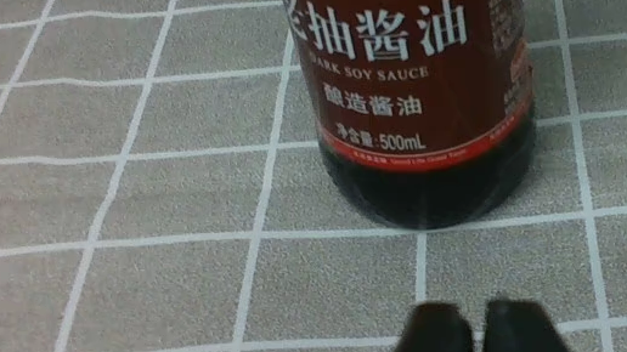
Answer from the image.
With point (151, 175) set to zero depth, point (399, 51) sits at -9 centimetres.
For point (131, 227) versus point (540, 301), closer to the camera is point (540, 301).
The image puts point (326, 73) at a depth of 28 centimetres.
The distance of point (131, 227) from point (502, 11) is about 13 centimetres.
